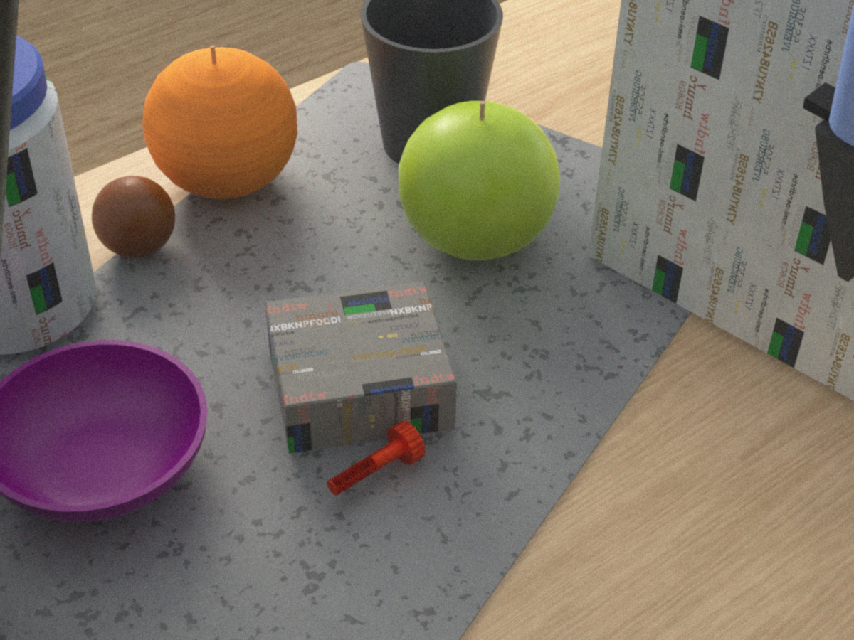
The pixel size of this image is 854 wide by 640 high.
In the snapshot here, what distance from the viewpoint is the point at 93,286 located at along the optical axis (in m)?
0.685

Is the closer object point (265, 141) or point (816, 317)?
point (816, 317)

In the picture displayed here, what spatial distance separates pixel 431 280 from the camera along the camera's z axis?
2.333 ft

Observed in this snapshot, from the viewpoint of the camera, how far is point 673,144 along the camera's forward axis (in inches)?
25.35

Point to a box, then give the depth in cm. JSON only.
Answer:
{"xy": [359, 365], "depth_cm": 62.0}

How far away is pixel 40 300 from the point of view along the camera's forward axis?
64.5cm

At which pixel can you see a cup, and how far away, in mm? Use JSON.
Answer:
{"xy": [427, 72], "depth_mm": 721}

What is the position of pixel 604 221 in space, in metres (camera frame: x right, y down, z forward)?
(0.092, -0.051, 0.704)

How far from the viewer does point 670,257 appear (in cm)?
68.5

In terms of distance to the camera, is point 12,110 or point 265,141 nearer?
point 12,110

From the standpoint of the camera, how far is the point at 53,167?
0.615 meters

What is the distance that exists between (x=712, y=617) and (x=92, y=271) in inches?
13.61

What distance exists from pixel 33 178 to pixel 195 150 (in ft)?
0.390

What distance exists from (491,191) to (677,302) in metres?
0.115

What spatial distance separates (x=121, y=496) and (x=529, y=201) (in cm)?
24.3

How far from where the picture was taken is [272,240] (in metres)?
0.732

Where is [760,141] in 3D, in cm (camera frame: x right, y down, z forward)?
(14.9, -8.0, 60.8)

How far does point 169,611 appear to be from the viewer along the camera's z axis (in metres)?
0.561

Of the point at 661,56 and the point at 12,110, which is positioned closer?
the point at 12,110
